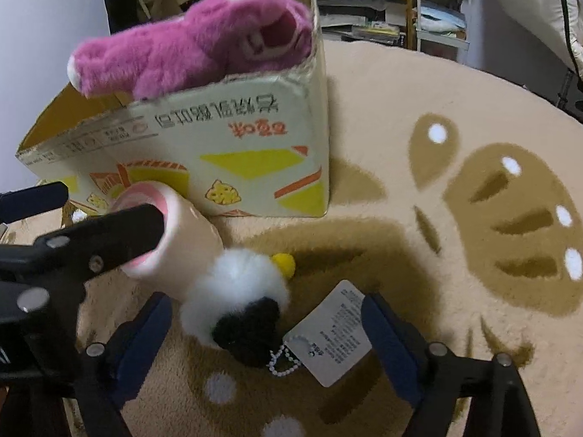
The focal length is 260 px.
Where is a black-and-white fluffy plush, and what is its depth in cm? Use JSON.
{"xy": [233, 306], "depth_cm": 12.0}
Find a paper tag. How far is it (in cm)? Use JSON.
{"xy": [330, 341], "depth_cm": 13.2}
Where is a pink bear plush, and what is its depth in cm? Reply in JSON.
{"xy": [247, 28], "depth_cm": 7.9}
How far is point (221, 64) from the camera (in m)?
0.095
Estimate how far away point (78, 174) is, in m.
0.159
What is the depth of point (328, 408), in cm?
11.5
